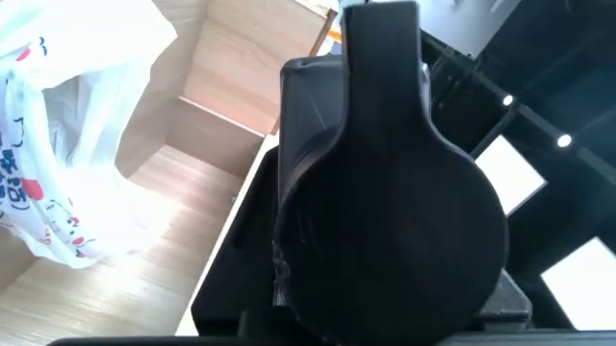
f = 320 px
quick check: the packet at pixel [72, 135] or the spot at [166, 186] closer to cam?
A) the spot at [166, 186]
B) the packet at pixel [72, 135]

B

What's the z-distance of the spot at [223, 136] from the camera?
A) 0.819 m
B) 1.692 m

A

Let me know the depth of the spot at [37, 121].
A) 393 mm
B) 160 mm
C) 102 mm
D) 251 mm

D

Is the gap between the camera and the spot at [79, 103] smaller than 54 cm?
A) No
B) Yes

B

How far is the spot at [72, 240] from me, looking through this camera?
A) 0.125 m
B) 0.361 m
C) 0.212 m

B

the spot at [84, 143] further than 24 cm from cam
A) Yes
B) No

A

